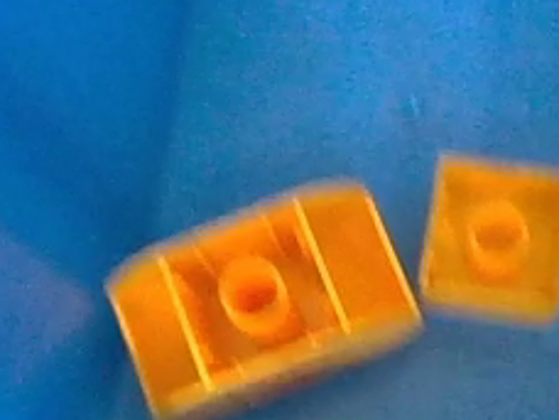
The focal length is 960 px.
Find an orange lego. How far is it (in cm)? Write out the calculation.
Location: (285, 291)
Edge pixels: (128, 348), (393, 252)
Size in pixels = √((393 − 128)² + (348 − 252)²) = 282 px
Actual size ≈ 6.1 cm
Distance = focal length × actual size / size in pixels = 960 × 6.1 / 282 = 20.8 cm
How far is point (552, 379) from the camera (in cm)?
22.9
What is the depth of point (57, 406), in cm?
20.0
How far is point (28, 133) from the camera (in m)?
0.173
